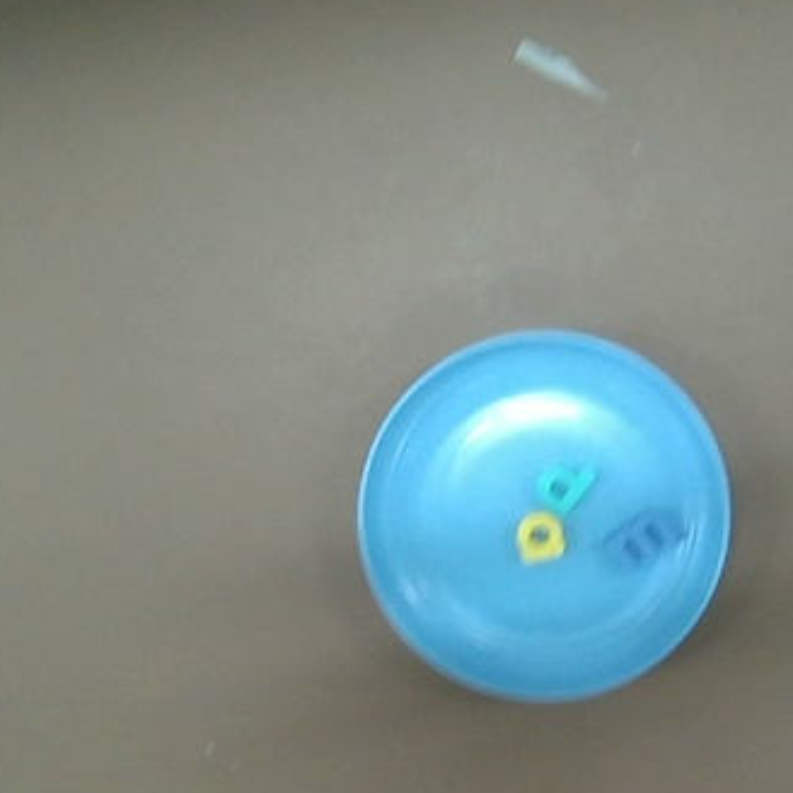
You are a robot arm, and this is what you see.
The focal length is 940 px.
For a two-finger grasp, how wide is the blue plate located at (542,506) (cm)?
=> approximately 19.7 cm
